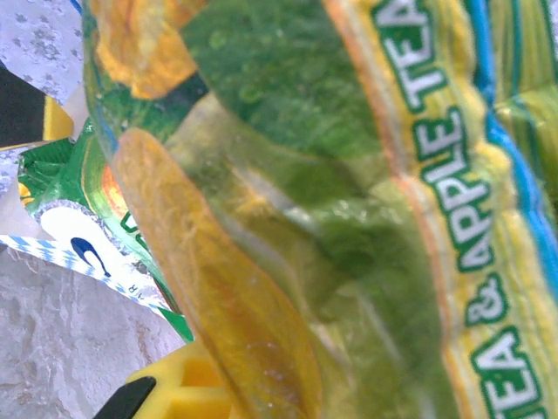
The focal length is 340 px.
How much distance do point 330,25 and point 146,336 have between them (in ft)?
1.63

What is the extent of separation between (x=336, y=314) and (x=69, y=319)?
0.57 metres

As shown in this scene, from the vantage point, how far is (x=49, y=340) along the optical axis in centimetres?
49.2

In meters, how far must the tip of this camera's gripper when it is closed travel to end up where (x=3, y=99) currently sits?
0.26

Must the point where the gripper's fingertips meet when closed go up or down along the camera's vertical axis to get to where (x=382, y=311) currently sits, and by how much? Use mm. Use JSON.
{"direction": "up", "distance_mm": 20}

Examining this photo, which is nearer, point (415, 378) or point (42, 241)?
point (415, 378)

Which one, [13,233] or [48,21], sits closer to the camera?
[13,233]

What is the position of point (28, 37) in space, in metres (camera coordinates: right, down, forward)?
(-0.398, -0.272, 0.533)

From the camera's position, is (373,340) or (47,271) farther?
(47,271)

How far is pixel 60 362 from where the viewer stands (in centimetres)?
47.3

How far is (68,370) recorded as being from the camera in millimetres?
465

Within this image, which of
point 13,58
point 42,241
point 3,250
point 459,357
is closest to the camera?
point 459,357

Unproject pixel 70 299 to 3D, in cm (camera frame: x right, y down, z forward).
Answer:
(-32.1, 13.7, 51.5)

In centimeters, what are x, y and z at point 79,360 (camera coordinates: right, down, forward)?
(-27.9, 20.9, 46.9)

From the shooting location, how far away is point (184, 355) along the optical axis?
71mm

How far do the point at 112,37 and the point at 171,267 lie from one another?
0.04m

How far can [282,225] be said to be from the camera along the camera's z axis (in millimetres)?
53

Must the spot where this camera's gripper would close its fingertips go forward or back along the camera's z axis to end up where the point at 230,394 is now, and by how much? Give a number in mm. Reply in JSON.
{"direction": "back", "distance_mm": 36}

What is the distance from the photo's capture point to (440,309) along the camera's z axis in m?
0.05

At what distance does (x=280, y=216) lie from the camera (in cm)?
5.3

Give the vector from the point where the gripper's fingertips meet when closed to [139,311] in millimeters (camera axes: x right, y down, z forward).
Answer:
(-201, 109, 390)

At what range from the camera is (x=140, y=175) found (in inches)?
2.48

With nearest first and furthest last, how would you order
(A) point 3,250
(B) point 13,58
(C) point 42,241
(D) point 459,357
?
(D) point 459,357, (C) point 42,241, (B) point 13,58, (A) point 3,250

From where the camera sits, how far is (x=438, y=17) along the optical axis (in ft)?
0.17

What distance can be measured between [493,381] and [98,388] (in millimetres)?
524

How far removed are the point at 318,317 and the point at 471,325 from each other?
0.02 meters
